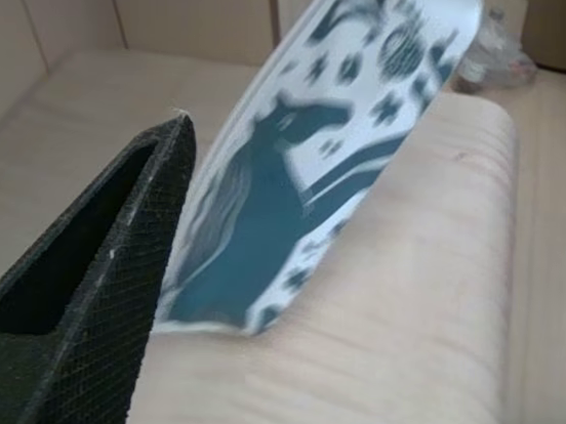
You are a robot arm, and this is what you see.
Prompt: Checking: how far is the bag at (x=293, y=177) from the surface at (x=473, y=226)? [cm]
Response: 14.3

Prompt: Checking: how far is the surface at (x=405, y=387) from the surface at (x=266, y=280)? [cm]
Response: 8.7

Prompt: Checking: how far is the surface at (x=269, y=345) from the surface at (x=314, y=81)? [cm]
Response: 14.5

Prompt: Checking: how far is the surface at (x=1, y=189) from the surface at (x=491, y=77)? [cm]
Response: 131.8

